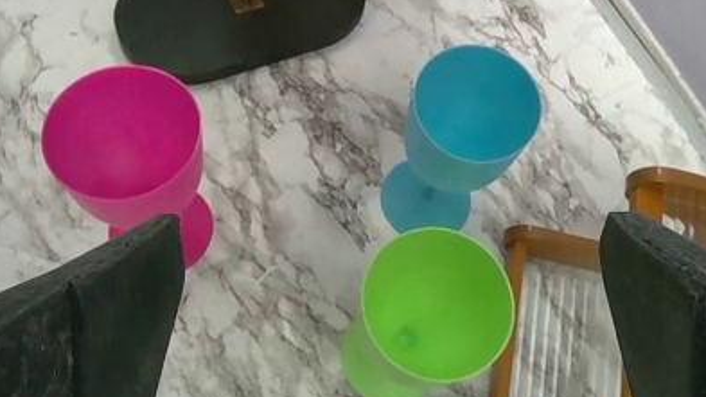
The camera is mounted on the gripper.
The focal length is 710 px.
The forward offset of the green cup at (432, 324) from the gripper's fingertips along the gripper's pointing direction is 0.12 m.
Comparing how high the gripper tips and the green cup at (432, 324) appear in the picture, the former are higher.
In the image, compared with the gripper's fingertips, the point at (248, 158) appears higher.
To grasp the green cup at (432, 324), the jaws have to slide right.
